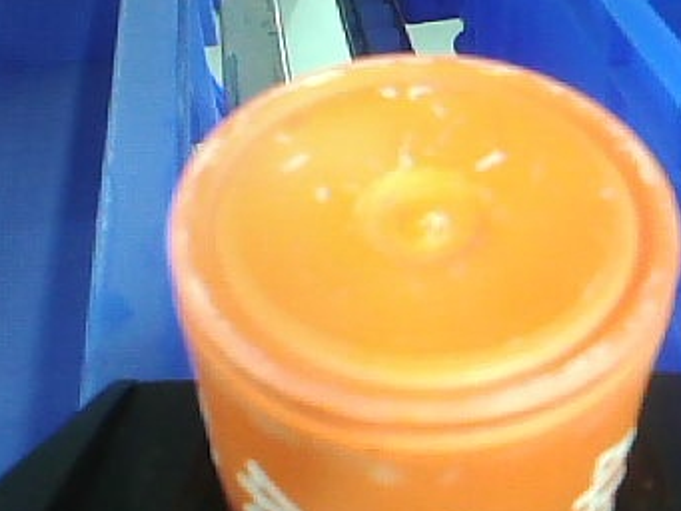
Operator: How far away from the viewer does the orange cylinder at (424, 244) sit?
a) 4.9 centimeters b) 26.3 centimeters c) 15.0 centimeters d) 8.6 centimeters
Robot: d
Operator: Calculate the distance from the orange cylinder at (424, 244) to the spot at pixel (138, 126).
a) 18.3 centimeters b) 26.9 centimeters c) 39.3 centimeters
Robot: a
Operator: Please report the distance between the lens and the spot at pixel (644, 136).
a) 31.5 centimeters b) 14.6 centimeters
Robot: a
Operator: Would you say the spot at pixel (138, 126) or the spot at pixel (368, 358) is farther from the camera?
a) the spot at pixel (138, 126) b) the spot at pixel (368, 358)
Robot: a
Operator: the depth at the spot at pixel (360, 504)?
a) 8.5 centimeters b) 16.8 centimeters c) 33.2 centimeters
Robot: a
Operator: Give me the range from the camera to the spot at pixel (312, 380).
a) 3.8 centimeters b) 7.9 centimeters
Robot: b
